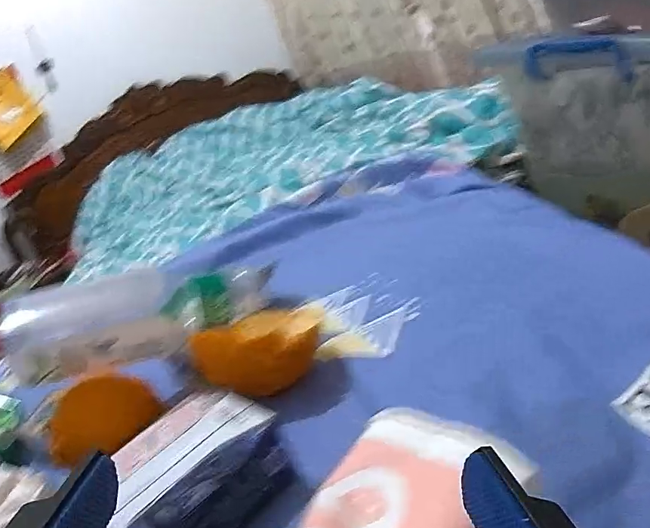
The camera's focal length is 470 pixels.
Depth comparison between pixel x=50, y=60 and pixel x=544, y=120: which is farther? Use a full sentence.
Between pixel x=50, y=60 and pixel x=544, y=120, the greater distance from the camera belongs to pixel x=50, y=60.
Is it the case that the blue tablecloth located at x=554, y=349 lies farther from the camera than pixel x=235, y=109? (yes/no)
No.
Identify the one closer to the camera: pixel x=485, y=458 or pixel x=177, y=131. Use a full sentence.
Comparing pixel x=485, y=458 and pixel x=177, y=131, the smaller distance from the camera belongs to pixel x=485, y=458.
